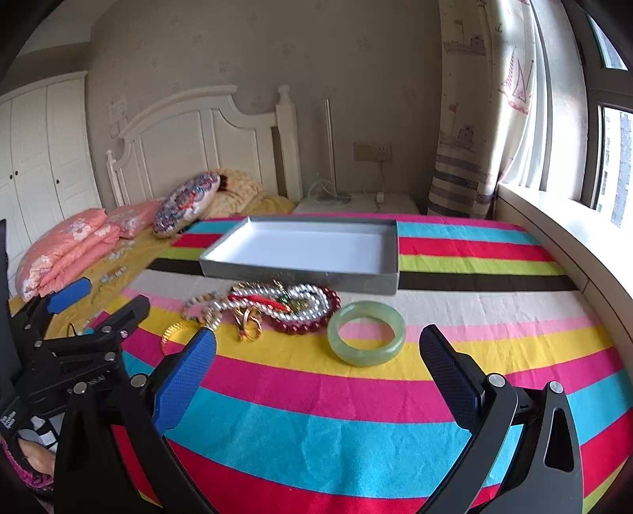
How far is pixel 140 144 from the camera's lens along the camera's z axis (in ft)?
3.531

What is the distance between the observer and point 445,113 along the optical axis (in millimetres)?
619

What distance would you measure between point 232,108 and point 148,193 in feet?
2.685

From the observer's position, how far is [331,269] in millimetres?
337

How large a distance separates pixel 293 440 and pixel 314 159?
107.5 cm

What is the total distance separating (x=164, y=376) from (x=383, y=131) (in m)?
1.099

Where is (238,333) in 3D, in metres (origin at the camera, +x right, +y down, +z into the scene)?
(-0.087, 0.072, 0.246)

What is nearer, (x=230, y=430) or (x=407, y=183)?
(x=230, y=430)

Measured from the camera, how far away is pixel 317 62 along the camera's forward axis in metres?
0.782

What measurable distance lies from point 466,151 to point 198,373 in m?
0.857

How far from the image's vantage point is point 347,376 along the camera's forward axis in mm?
197

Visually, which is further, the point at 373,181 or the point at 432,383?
the point at 373,181

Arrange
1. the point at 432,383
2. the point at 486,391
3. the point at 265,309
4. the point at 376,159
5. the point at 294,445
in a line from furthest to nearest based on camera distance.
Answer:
the point at 376,159 > the point at 265,309 > the point at 432,383 > the point at 294,445 > the point at 486,391

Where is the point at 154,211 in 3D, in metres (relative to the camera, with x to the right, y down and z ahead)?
(-0.921, -0.311, 1.113)

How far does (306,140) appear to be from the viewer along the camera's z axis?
3.248 ft

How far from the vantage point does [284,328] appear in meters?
0.247

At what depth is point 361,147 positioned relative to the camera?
96.8cm
